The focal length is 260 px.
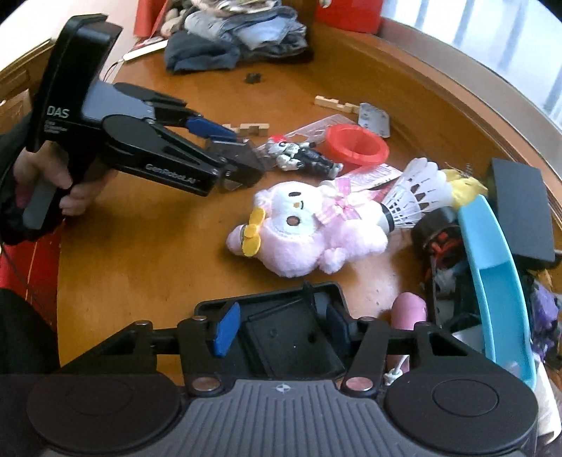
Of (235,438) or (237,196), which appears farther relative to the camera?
(237,196)

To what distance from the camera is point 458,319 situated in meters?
0.15

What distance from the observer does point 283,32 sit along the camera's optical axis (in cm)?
37.5

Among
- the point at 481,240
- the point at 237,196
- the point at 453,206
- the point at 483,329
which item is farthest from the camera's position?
the point at 237,196

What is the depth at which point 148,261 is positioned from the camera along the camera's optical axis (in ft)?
0.61

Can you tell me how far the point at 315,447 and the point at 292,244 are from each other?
12.9 centimetres

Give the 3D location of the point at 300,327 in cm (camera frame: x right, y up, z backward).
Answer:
(1.0, -5.2, -15.9)

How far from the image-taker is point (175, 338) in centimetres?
8.2

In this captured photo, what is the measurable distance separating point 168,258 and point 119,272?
4.5cm

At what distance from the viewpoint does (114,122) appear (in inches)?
5.08

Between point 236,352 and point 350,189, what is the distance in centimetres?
13.0

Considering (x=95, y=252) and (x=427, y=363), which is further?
(x=95, y=252)

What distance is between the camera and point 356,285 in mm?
187

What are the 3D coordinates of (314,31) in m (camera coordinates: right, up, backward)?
(0.062, 0.439, -0.401)

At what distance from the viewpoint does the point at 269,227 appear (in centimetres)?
17.0

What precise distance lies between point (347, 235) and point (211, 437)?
0.461 ft

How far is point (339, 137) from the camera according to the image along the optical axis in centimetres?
26.1

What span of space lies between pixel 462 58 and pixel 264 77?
0.35 m

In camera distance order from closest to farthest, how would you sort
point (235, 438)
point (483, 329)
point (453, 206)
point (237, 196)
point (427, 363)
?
point (235, 438), point (427, 363), point (483, 329), point (453, 206), point (237, 196)

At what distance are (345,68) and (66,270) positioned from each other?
484 mm

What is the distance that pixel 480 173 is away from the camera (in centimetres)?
21.8

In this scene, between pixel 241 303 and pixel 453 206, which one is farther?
pixel 453 206

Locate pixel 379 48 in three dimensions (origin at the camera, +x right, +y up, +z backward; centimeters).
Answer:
(15.1, 31.1, -30.6)
